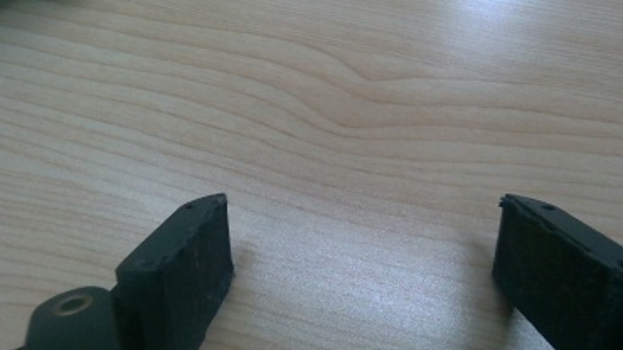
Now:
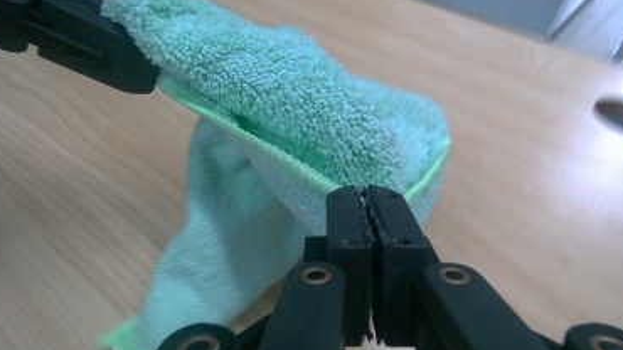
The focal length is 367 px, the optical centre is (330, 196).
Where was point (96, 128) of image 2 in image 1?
out of view
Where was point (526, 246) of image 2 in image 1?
out of view
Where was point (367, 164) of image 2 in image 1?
out of view
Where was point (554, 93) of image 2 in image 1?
out of view
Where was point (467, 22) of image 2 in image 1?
out of view
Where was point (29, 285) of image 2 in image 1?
out of view
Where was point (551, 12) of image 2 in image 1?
out of view
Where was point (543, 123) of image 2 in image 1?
out of view
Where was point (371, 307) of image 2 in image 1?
on the gripper
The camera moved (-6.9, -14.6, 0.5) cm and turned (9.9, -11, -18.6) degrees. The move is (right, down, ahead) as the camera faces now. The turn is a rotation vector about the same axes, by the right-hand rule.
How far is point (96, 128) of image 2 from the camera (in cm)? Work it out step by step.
In image 1: out of view, so can't triangulate
Estimated depth ≈ 27.8 cm
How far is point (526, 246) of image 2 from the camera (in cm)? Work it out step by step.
In image 1: out of view, so can't triangulate
Estimated depth ≈ 21.9 cm
